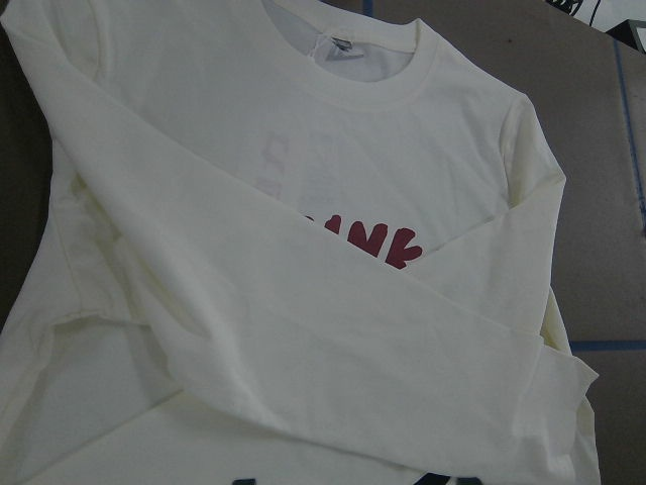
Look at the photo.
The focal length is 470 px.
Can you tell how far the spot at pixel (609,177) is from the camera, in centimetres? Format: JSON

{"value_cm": 54.9}

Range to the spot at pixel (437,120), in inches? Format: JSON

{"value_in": 16.8}

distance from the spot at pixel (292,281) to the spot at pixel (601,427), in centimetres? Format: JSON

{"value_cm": 35.0}

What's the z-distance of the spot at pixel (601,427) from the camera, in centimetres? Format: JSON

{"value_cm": 44.9}

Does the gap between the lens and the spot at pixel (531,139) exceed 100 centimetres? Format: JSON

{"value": false}

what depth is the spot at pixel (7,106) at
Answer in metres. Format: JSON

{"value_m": 0.259}

